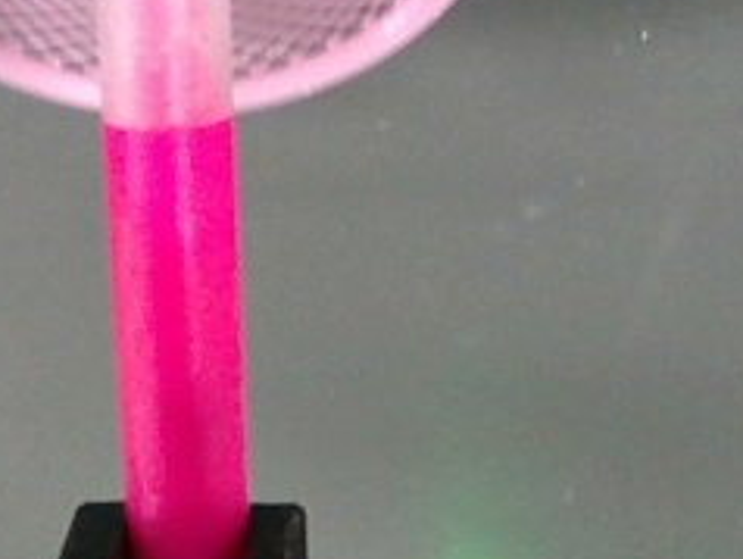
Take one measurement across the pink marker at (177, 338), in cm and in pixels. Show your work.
Physical span ≈ 1.5 cm
Opposite edges: (115, 341), (243, 336)
Span in the image = √((243 - 115)² + (341 - 336)²) = 128 px
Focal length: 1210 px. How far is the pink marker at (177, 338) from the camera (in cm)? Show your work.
Distance from the camera = focal length × physical span / span in the image = 1210 × 1.5 / 128 = 14.2 cm
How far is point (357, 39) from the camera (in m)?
0.17
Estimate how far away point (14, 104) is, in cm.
31.8
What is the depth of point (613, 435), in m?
0.46
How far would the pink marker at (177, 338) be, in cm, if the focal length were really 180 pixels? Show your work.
Distance from the camera = focal length × physical span / span in the image = 180 × 1.5 / 128 = 2.1 cm
